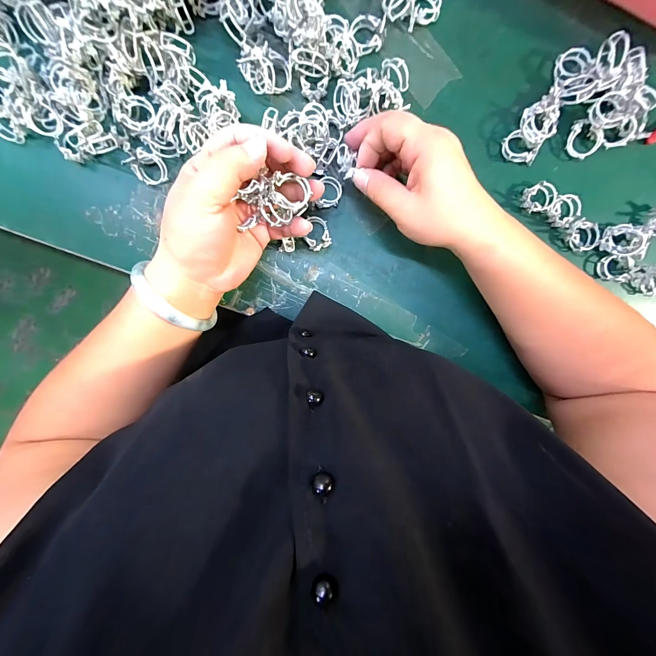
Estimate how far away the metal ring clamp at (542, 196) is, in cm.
26.4
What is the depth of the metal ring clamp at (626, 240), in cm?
26.5
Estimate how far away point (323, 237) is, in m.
0.259
